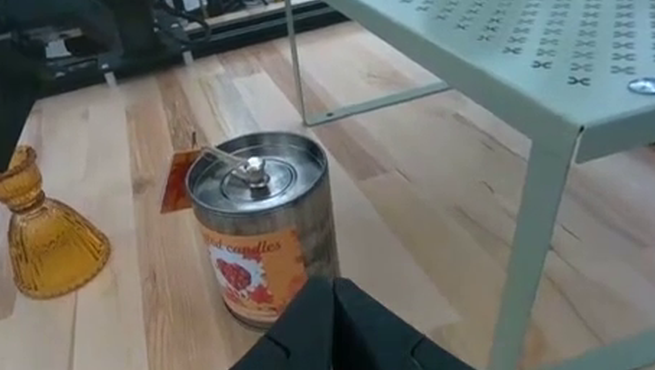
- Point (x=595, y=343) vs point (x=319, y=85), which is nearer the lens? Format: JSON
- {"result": "point (x=595, y=343)"}
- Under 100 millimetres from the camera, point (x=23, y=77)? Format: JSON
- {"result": false}
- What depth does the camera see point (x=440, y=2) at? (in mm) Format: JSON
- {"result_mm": 227}
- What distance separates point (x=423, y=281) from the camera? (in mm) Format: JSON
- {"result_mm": 288}
